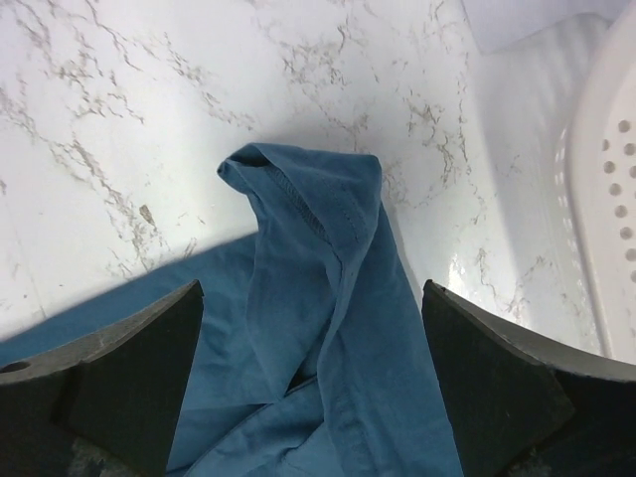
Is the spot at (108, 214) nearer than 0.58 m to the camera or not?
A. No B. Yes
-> B
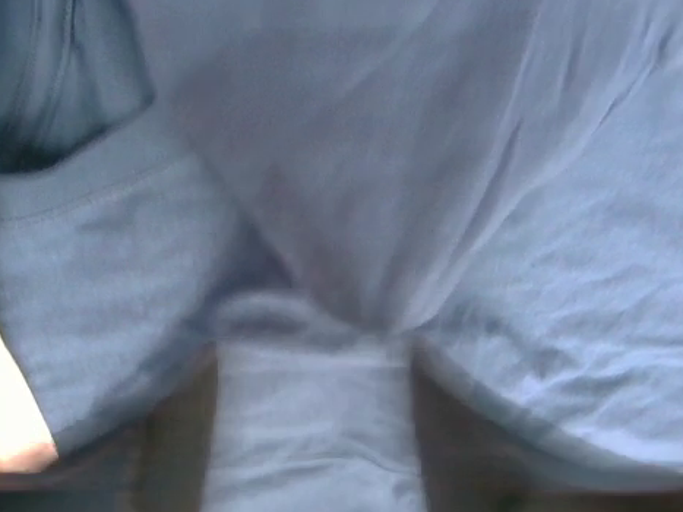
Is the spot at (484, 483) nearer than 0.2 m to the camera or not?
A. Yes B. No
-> A
